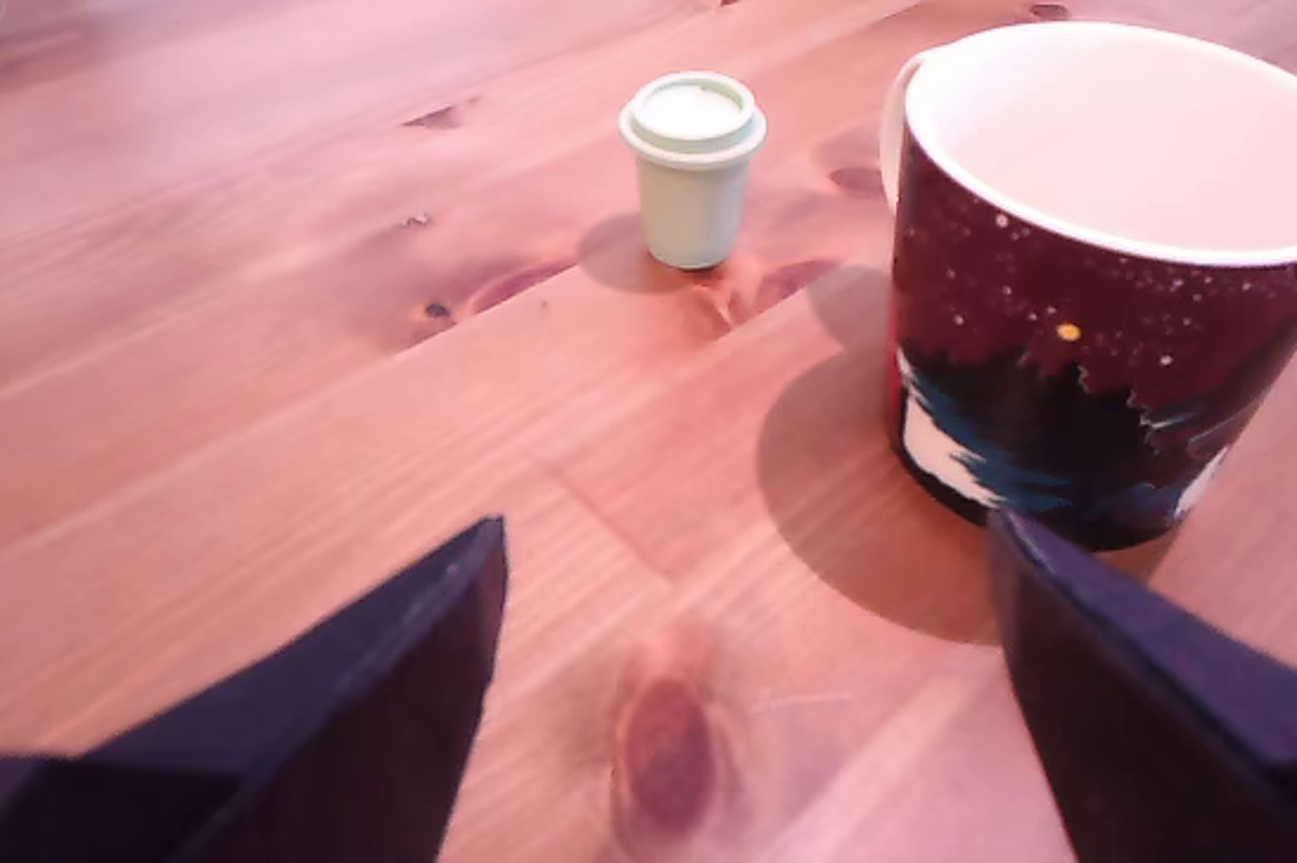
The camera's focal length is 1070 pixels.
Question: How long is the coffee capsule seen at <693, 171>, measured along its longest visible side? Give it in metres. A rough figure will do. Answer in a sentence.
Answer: In real life, the coffee capsule seen at <693, 171> is about 0.05 metres long.

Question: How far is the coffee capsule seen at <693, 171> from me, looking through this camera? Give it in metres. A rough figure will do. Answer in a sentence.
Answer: Relative to the camera, the coffee capsule seen at <693, 171> sits at a depth of 0.26 metres.

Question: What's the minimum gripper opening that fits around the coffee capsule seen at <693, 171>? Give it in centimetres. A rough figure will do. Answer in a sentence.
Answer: A grasp on the coffee capsule seen at <693, 171> requires a jaw opening of about 3 centimetres.

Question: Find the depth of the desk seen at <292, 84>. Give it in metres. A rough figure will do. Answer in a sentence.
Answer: Measured from the camera, the desk seen at <292, 84> is 0.35 metres away.

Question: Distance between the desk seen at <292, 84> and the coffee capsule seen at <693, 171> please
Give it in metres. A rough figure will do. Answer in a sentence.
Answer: In the real scene, the desk seen at <292, 84> and the coffee capsule seen at <693, 171> are separated by 0.17 metres, point to point.

